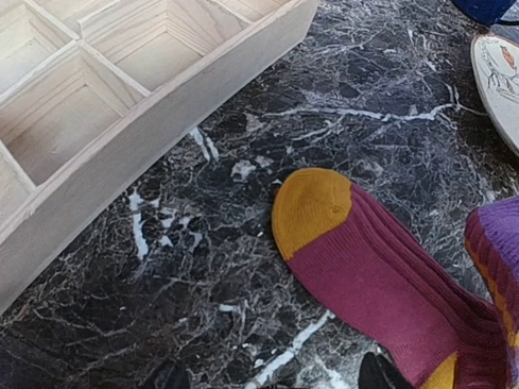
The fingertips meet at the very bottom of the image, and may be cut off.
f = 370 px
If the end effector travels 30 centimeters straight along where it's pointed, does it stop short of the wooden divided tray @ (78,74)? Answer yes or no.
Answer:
No.
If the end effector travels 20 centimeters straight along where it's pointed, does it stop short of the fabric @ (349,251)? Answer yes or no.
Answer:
No.
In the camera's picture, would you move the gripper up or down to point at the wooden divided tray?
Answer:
The answer is up.
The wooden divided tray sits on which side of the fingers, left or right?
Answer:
Pretty sure it's left.
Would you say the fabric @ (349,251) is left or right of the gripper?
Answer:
Pretty sure it's right.
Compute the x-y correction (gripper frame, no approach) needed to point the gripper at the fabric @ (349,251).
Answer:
Move 4.5 centimeters to the right and 3.2 centimeters down.
